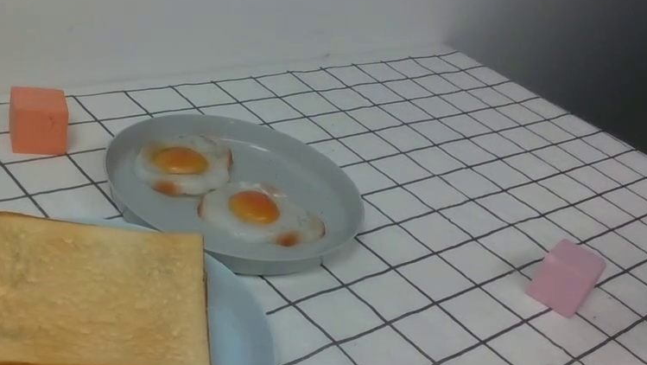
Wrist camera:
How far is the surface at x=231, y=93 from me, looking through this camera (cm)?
71.9 cm.
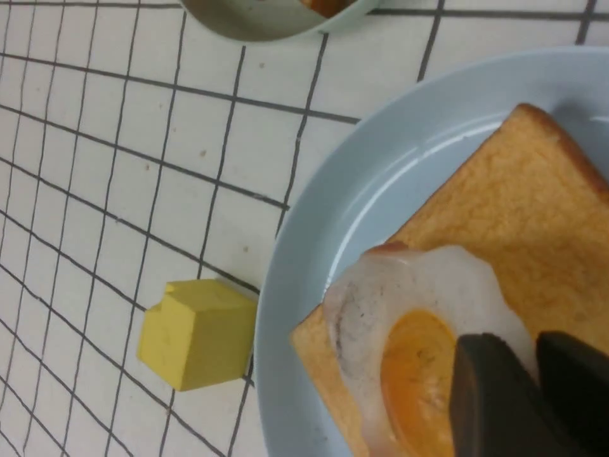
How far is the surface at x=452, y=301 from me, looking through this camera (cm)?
13.4 cm.
